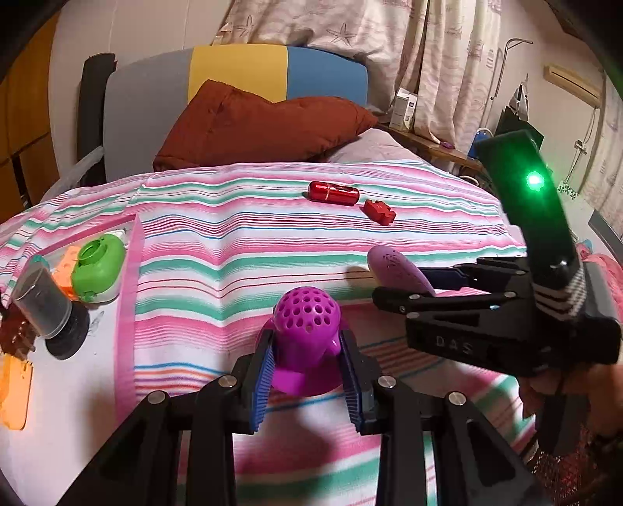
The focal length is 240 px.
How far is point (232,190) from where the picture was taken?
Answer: Approximately 311 mm
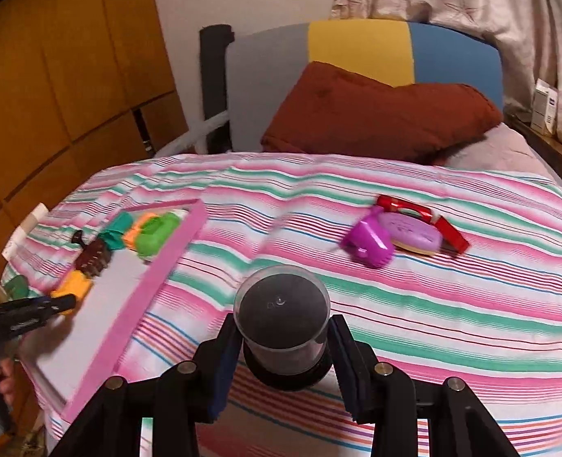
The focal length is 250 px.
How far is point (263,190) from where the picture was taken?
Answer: Approximately 359 mm
